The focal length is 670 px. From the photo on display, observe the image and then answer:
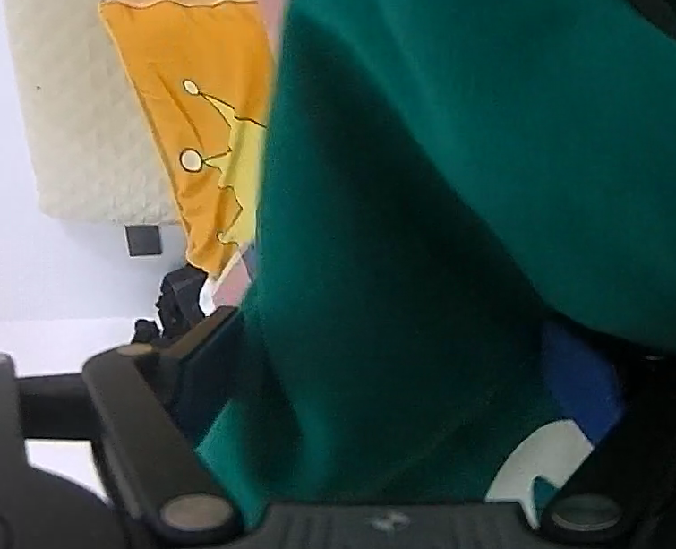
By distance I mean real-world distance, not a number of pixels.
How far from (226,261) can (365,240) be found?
1.20 meters

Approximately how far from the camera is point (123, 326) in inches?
73.32

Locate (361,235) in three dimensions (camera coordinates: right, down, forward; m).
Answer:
(0.004, -0.007, 0.111)

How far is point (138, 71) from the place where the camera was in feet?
3.51

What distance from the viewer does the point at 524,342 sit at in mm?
122

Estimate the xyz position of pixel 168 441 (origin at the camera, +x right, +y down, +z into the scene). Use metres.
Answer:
(-0.020, 0.021, 0.077)

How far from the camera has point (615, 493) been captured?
0.207 ft

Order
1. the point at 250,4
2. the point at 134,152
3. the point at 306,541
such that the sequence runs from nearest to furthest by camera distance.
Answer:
the point at 306,541, the point at 250,4, the point at 134,152

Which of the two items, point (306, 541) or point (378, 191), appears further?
point (378, 191)

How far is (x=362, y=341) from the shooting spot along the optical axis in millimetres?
118

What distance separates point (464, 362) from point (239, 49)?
36.79 inches

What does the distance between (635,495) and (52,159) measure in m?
1.44

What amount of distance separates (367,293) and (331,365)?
0.02 m

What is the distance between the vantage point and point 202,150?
1143 millimetres

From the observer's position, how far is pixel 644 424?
0.07m

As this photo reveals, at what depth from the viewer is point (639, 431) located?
0.07 meters

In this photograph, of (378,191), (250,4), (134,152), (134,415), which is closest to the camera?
(134,415)

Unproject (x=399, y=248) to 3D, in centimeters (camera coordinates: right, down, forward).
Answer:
(1.1, -0.4, 11.3)

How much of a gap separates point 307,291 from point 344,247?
0.01 meters

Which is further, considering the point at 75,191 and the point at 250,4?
the point at 75,191

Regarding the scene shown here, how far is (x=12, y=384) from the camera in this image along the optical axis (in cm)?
8.5

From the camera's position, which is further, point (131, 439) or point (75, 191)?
point (75, 191)
